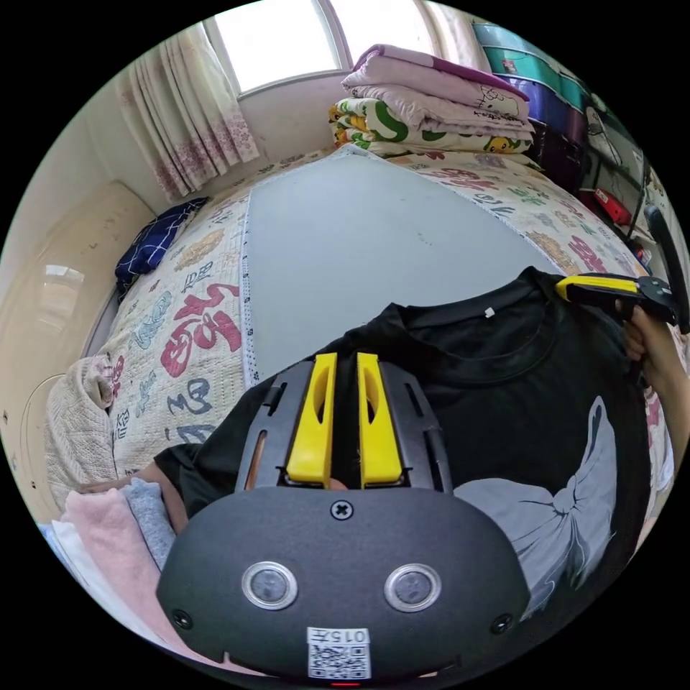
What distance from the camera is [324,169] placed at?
2.038ft

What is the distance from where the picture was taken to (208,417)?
263 millimetres

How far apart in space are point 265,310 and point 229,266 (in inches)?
9.29

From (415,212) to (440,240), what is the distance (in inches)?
4.54

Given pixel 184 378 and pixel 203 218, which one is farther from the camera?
pixel 203 218

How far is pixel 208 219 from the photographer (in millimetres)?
698

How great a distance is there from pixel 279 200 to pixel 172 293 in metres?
0.442

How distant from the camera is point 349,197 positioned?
438 millimetres

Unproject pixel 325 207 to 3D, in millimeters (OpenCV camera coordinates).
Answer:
(-53, -361, 432)

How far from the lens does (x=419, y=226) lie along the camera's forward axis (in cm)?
33.5

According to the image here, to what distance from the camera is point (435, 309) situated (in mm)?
240

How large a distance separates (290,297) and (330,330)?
99 millimetres

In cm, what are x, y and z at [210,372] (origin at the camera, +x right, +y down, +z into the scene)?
(-22.9, 3.6, 29.5)

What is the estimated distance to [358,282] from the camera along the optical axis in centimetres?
29.3

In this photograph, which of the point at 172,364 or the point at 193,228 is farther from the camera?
the point at 193,228

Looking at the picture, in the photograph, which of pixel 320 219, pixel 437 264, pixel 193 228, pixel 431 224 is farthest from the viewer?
pixel 193 228

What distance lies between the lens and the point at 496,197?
385mm

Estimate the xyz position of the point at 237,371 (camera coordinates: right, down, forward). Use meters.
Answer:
(-0.170, 0.031, 0.286)

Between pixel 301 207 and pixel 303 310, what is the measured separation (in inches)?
15.02

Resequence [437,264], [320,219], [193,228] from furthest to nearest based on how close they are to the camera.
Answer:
[193,228] > [320,219] > [437,264]

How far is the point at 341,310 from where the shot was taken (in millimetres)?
276

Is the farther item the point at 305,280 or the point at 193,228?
the point at 193,228

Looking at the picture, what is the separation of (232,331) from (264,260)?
0.163 metres
